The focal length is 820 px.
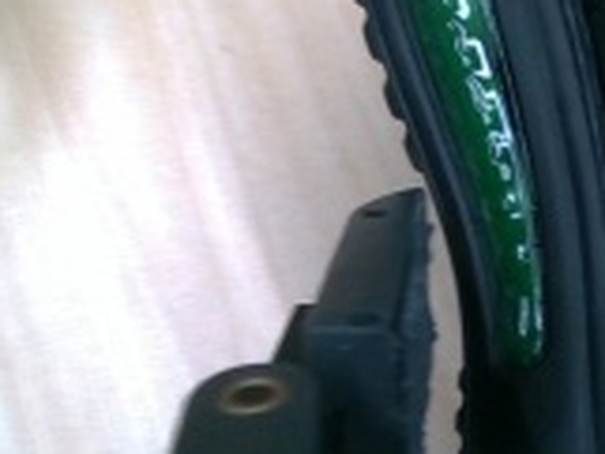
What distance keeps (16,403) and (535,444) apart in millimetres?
117

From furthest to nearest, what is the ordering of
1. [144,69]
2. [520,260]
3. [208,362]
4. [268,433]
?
[144,69] > [208,362] > [520,260] > [268,433]

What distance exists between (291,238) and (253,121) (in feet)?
0.09

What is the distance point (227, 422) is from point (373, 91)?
0.12 meters

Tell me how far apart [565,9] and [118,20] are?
0.13 meters

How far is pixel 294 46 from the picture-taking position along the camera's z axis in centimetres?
18.5

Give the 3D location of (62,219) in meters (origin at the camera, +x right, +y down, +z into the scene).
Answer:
(-0.047, -0.002, 0.182)

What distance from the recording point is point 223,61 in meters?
0.19

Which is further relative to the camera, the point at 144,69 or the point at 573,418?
the point at 144,69

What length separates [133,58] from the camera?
0.19m

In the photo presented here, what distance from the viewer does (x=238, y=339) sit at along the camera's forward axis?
167 mm

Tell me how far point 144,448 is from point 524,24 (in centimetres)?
11.3

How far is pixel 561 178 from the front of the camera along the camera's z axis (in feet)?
0.28

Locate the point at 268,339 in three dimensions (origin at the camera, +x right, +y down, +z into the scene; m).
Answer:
(-0.006, 0.022, 0.166)

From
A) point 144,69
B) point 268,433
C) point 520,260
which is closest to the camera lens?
point 268,433

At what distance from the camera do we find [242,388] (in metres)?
0.07

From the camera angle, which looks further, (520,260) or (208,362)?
(208,362)

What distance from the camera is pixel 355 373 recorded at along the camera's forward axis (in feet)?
0.24

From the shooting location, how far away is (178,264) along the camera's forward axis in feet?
0.57

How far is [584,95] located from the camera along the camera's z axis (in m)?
0.09

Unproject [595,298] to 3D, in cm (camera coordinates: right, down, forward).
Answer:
(3.1, 0.8, 8.3)

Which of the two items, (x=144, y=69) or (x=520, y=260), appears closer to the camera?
(x=520, y=260)
